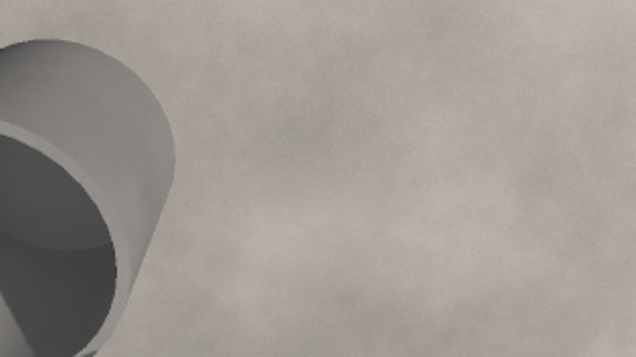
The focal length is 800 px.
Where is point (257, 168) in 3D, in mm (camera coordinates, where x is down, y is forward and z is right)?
(-3, 259, -20)

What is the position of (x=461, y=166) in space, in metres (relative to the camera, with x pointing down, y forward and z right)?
(-0.004, 0.261, 0.047)

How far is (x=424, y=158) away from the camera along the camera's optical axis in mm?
259

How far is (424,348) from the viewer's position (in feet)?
0.94

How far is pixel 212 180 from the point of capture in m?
0.26

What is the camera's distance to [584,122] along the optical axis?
0.26 meters

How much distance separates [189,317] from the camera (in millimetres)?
279

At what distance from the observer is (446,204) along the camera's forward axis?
0.27 metres

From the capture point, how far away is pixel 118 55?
245mm

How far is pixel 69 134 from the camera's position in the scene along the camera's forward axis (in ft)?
0.60

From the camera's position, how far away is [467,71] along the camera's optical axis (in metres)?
0.25
